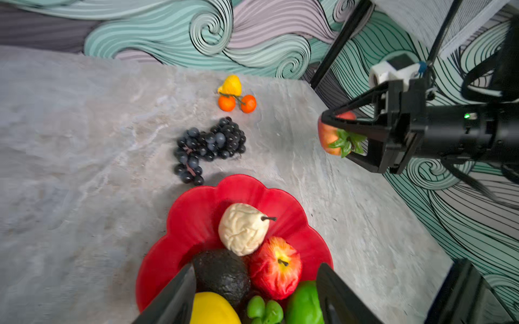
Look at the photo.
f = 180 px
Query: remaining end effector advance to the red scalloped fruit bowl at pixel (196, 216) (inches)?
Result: Approx. 5.4 inches.
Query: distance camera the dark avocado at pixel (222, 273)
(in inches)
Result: Depth: 8.3 inches.
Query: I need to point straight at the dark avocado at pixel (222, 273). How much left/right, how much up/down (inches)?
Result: Move the gripper 1.6 inches to the left and 4.4 inches down.
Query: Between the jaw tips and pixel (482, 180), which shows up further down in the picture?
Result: The jaw tips are further down in the picture.
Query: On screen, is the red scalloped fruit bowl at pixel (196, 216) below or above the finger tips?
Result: In the image, the red scalloped fruit bowl at pixel (196, 216) is above the finger tips.
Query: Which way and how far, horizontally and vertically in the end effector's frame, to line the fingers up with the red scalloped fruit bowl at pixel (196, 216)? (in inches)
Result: The sideways and vertical offset from the gripper's axis to the red scalloped fruit bowl at pixel (196, 216) is 3.3 inches to the left and 3.5 inches down.
